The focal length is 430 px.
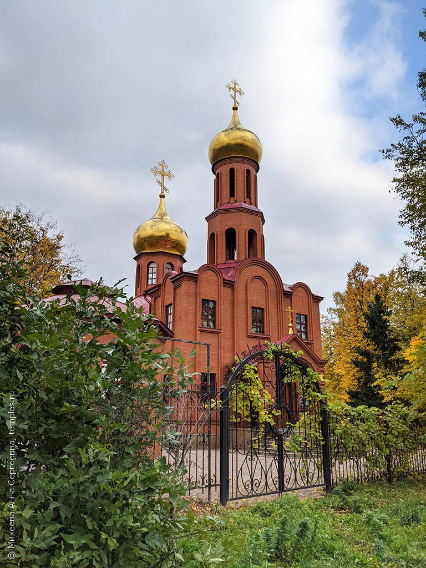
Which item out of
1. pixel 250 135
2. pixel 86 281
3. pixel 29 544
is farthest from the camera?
pixel 250 135

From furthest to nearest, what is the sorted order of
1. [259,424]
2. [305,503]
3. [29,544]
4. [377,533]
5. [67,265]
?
[67,265], [259,424], [305,503], [377,533], [29,544]

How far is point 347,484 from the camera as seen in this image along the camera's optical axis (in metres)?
7.81

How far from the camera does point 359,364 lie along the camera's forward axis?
69.9 ft

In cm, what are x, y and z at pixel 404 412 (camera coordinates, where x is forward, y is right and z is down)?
(911, 410, 275)

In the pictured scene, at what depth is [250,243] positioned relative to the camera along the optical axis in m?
23.8

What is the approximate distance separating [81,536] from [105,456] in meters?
0.37

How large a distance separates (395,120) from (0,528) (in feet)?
55.8

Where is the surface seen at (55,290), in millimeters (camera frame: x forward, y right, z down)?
(17562, -6488, 286)

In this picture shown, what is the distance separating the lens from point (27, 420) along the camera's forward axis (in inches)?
84.1

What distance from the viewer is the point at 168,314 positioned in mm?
20453

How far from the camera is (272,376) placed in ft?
58.0

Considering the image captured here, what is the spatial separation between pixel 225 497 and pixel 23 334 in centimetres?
538

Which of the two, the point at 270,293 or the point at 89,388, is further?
the point at 270,293

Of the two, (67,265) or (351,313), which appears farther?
(351,313)

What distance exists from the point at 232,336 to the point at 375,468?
1143cm

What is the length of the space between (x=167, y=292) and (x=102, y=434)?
18.2 meters

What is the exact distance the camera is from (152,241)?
27.9m

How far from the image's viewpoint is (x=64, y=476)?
218 centimetres

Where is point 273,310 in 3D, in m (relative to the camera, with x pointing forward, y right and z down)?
(21.08, 3.01, 1.30)

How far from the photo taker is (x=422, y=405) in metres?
9.16

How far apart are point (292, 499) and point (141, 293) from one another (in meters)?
22.5

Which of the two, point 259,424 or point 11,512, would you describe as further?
point 259,424
